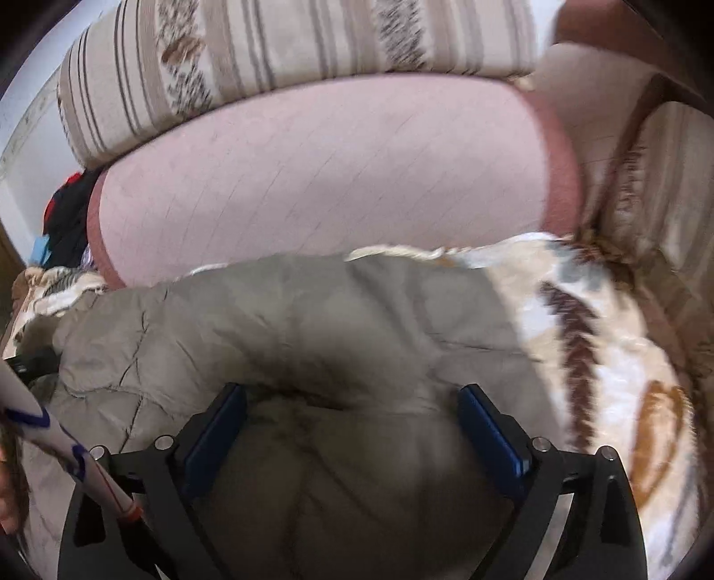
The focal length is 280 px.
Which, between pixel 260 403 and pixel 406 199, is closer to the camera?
pixel 260 403

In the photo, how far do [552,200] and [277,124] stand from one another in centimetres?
33.8

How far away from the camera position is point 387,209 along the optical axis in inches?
10.94

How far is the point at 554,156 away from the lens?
9.34 inches

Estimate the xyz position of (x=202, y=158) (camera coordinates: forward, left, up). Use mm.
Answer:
(243, 171, 169)

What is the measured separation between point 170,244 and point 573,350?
453 millimetres

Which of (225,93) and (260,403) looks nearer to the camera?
(260,403)

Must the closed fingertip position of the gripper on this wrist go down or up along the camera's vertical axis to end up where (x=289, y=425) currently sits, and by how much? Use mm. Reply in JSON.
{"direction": "down", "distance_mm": 31}

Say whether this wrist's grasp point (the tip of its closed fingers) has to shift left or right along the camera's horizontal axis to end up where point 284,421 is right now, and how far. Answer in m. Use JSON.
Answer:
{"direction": "left", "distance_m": 0.041}

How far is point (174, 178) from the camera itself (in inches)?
9.75

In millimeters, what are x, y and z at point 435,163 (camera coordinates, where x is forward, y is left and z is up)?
(247, -85, 150)

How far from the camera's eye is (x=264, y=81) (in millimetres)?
227

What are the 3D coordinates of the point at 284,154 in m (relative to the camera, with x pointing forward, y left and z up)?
(0.245, 0.070, 0.158)

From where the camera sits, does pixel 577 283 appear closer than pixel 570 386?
No

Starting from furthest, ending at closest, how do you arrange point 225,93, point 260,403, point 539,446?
point 225,93 > point 260,403 > point 539,446

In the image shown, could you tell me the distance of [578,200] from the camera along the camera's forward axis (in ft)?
0.875

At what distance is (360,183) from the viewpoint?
0.259m

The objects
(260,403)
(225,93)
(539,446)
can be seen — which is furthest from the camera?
(225,93)

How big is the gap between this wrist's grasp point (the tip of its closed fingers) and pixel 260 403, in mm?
67

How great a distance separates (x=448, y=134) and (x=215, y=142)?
25.7cm

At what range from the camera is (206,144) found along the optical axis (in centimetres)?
24.1

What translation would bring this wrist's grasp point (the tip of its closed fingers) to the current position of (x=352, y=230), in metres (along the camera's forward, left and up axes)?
(0.164, 0.002, 0.121)

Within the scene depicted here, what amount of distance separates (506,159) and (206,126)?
1.148 ft

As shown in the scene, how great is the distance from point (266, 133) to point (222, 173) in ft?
0.212

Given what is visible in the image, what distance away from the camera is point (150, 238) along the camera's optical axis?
276 millimetres

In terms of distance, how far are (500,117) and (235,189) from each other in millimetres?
315

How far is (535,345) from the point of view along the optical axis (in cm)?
19.6
